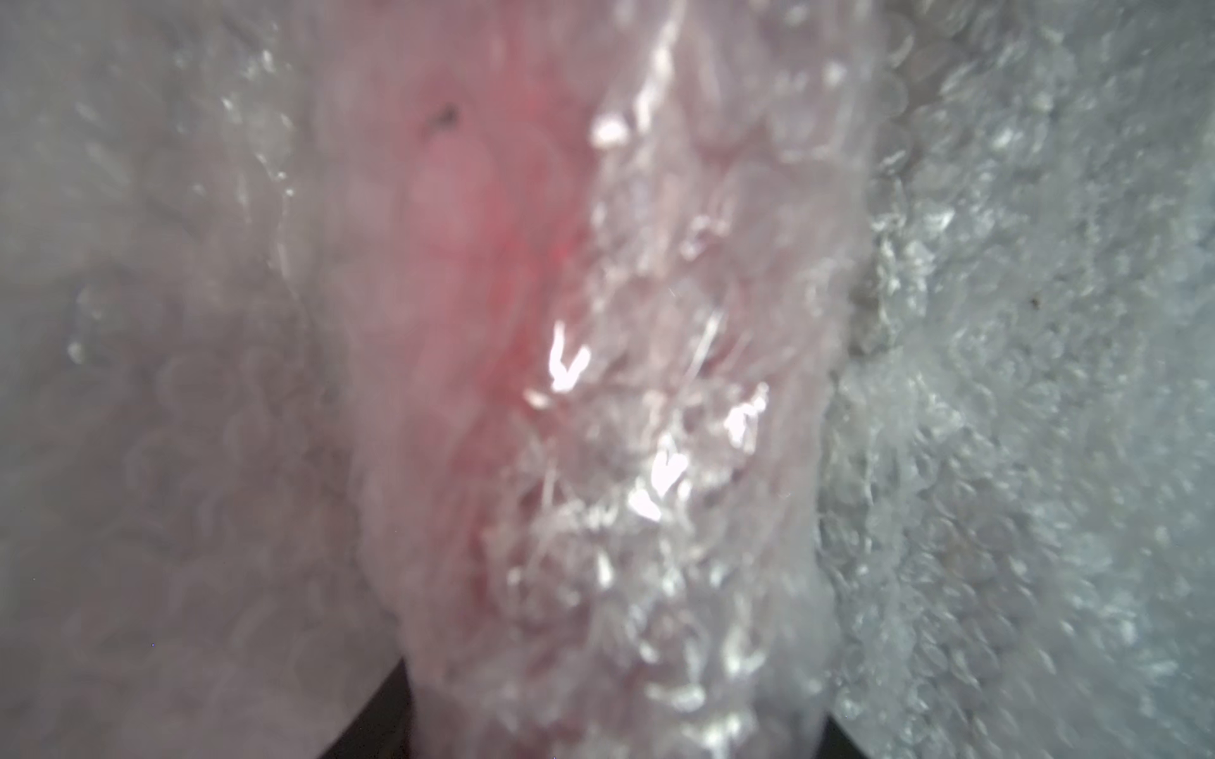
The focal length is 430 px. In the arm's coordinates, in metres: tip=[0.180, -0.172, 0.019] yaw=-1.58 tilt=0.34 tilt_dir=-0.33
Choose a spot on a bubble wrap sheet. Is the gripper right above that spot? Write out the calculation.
Bubble wrap sheet: at (196, 630)
Spot straight below the gripper: (589, 590)
Gap right in the image ~ -0.089 m
Gap up in the image ~ -0.004 m
Image right, in the arm's axes = (cos(yaw), sin(yaw)) = (cos(-1.58), sin(-1.58)) = (-0.009, -1.000)
Image up, in the arm's axes = (-sin(yaw), cos(yaw)) = (1.000, -0.009)
Move = gap right * image right + gap up * image up = -0.089 * (-0.009, -1.000) + (-0.004) * (1.000, -0.009) = (-0.003, 0.089) m
New position = tip + move = (0.180, -0.172) + (-0.003, 0.089) = (0.177, -0.083) m
Length of the move = sqrt((-0.003)**2 + 0.089**2) = 0.089 m
Lined up (within 0.02 m)? 0.089 >= 0.02, so no
